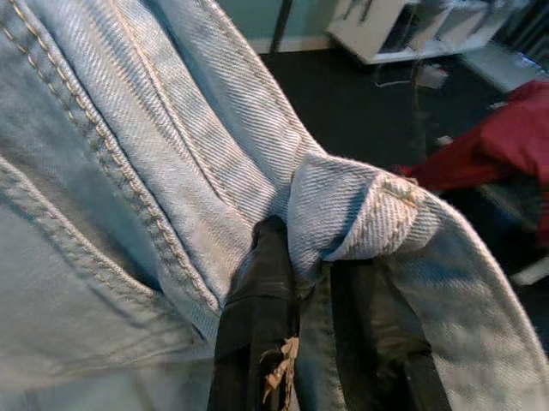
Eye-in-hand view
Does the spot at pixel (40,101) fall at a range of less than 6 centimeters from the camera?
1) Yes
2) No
2
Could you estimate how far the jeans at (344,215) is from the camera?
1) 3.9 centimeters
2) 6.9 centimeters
2
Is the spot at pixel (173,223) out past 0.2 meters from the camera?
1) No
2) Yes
1
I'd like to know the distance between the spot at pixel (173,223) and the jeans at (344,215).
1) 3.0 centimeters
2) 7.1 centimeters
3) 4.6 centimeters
3
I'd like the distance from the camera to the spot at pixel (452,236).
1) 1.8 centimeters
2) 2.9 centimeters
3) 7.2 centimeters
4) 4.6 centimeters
3
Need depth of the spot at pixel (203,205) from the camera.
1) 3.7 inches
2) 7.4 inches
1
